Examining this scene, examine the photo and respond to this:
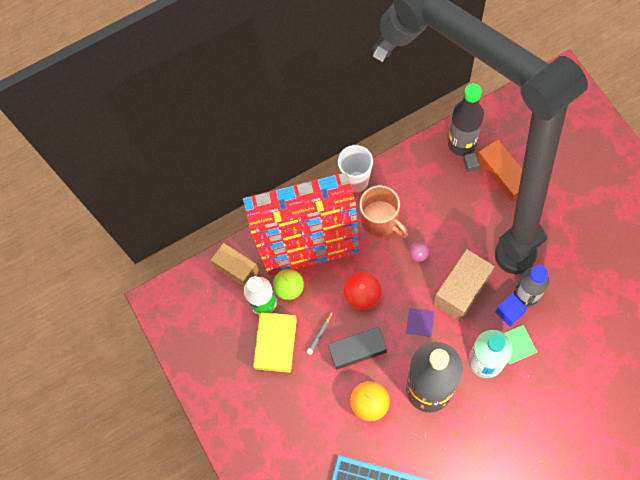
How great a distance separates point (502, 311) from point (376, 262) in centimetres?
26.9

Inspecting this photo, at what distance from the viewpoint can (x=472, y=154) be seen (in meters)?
1.86

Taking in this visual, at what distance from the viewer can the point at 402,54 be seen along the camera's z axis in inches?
89.24

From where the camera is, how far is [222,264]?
5.835 ft

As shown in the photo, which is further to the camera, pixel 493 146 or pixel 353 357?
pixel 493 146

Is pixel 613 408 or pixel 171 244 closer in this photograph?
pixel 613 408

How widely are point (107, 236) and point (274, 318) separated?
0.96 meters

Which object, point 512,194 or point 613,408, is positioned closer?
point 613,408

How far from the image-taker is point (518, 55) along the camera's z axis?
4.098 ft

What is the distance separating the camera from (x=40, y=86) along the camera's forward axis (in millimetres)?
1629

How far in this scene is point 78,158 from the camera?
6.241ft

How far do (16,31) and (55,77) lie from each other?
1.30 meters

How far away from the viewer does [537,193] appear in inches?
58.16

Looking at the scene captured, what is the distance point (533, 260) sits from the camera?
5.803ft

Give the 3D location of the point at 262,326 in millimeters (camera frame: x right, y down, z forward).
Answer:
(-112, 169, 1762)

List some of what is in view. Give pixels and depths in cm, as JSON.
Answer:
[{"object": "block", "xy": [471, 162], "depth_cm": 185.2}]

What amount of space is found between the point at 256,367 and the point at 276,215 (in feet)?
1.12

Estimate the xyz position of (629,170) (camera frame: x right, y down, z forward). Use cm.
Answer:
(63.5, -14.3, 185.2)
